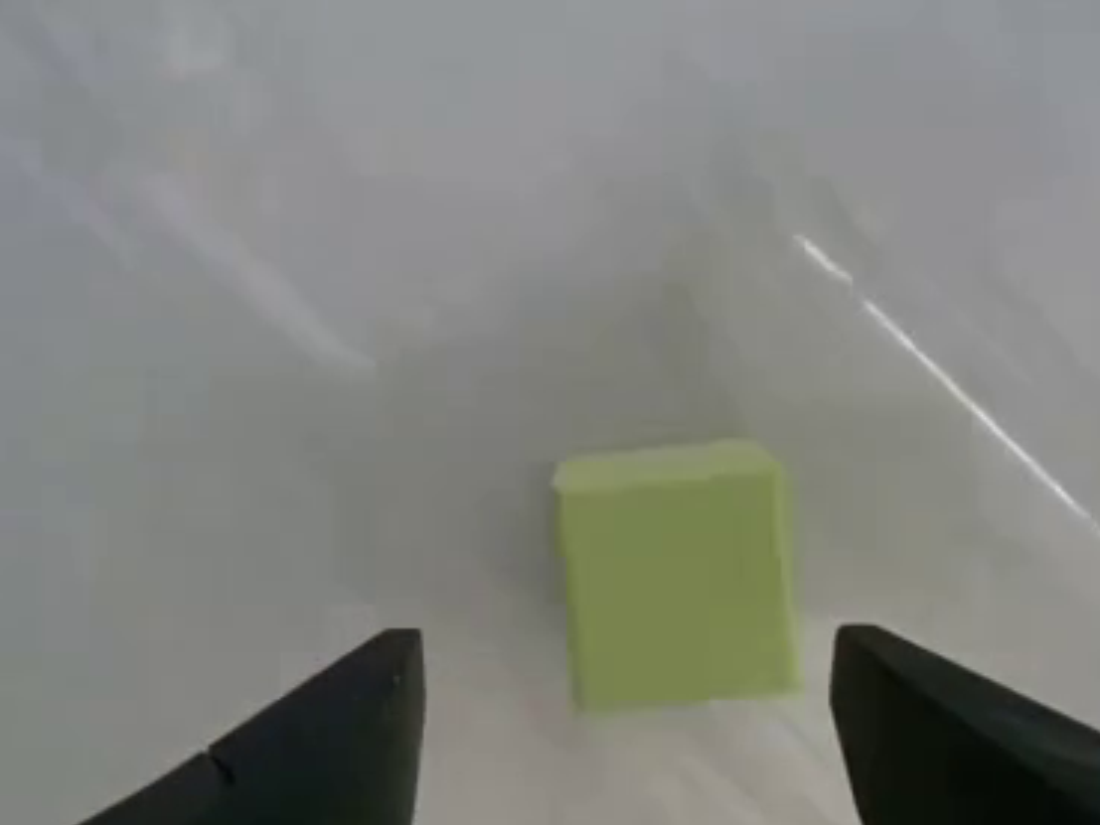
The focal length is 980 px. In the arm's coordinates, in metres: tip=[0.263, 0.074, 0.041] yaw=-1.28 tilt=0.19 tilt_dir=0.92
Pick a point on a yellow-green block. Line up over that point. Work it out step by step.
Yellow-green block: at (675, 570)
Where the gripper would land: (656, 624)
Gap right in the picture ≈ 0.002 m
Gap up in the picture ≈ 0.008 m
Picture right, in the arm's axes = (cos(yaw), sin(yaw)) = (cos(-1.28), sin(-1.28)) = (0.287, -0.958)
Picture up, in the arm's axes = (-sin(yaw), cos(yaw)) = (0.958, 0.287)
Move = gap right · picture right + gap up · picture up = 0.002 · (0.287, -0.958) + 0.008 · (0.958, 0.287) = (0.008, 0.000) m
Target = tip + move = (0.263, 0.074) + (0.008, 0.000) = (0.271, 0.074) m
Distance to move = √(0.008² + 0.000²) = 0.008 m
Already lined up (within 0.02 m)? 0.008 < 0.02, so yes
